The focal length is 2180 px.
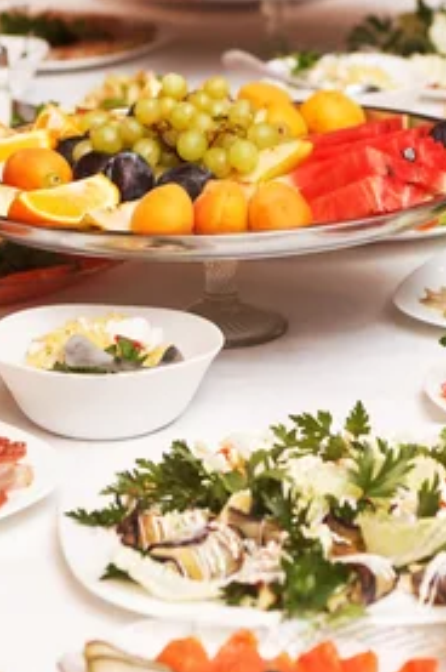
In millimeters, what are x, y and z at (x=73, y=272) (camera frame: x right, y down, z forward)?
(-180, -76, 2620)

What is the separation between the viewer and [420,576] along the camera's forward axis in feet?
5.81

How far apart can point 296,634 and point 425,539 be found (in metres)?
0.16

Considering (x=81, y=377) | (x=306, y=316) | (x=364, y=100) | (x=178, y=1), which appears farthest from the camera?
(x=178, y=1)

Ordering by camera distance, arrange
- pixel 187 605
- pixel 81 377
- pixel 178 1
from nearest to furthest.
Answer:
pixel 187 605 < pixel 81 377 < pixel 178 1

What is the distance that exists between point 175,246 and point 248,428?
8.0 inches

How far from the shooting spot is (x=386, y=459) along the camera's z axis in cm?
186

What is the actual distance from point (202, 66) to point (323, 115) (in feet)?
4.25

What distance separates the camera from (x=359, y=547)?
1.83 metres

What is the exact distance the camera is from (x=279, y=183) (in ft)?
7.61

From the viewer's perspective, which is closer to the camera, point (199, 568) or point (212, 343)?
point (199, 568)

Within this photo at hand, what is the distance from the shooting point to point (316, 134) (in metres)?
2.53

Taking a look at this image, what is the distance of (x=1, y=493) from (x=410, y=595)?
1.36ft

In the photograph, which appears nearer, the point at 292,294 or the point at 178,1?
the point at 292,294

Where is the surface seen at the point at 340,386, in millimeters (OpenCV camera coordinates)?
(125, 54, 2314)

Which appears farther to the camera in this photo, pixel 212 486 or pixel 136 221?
pixel 136 221

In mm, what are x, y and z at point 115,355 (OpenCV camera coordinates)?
(-108, 19, 2174)

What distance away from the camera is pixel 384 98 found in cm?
314

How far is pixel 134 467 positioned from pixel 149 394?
83mm

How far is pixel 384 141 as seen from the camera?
2.38 m

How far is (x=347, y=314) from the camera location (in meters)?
2.55

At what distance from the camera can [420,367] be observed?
7.78 ft

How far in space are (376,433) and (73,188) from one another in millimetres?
439
